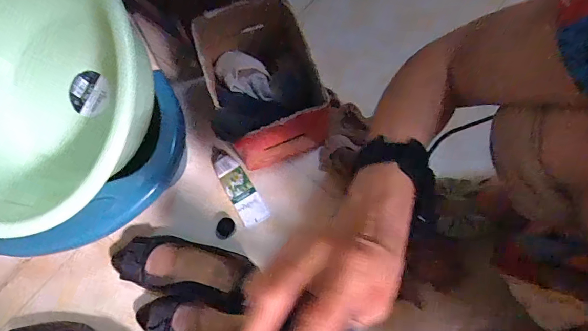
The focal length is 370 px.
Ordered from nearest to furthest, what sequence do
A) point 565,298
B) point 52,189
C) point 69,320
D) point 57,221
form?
point 565,298
point 57,221
point 52,189
point 69,320

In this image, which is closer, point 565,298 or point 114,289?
point 565,298

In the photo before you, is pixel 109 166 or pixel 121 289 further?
pixel 121 289

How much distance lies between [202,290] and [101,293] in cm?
17.4

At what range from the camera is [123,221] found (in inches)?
19.61

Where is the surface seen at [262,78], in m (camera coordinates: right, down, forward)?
(-0.049, -0.135, 0.573)

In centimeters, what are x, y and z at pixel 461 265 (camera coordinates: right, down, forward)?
(26.4, 15.7, 57.8)

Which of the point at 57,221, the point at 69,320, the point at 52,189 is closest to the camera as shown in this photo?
the point at 57,221

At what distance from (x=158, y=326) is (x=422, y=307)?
418 millimetres

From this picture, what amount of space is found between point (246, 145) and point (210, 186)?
0.504 feet

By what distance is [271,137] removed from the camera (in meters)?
0.53

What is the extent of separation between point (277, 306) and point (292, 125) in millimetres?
340

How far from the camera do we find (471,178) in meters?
0.56

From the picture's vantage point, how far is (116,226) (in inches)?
19.49

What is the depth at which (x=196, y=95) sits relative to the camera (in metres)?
0.63

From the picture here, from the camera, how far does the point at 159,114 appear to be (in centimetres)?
52.9

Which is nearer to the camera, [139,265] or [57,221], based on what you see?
[57,221]

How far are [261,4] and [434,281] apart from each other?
0.51 metres

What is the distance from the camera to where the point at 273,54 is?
0.64 metres

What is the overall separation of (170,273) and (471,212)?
47.8cm

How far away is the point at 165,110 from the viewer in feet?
1.74

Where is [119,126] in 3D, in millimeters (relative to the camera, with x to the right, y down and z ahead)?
(-206, -46, 436)

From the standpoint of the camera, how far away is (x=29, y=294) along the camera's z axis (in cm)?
60.3
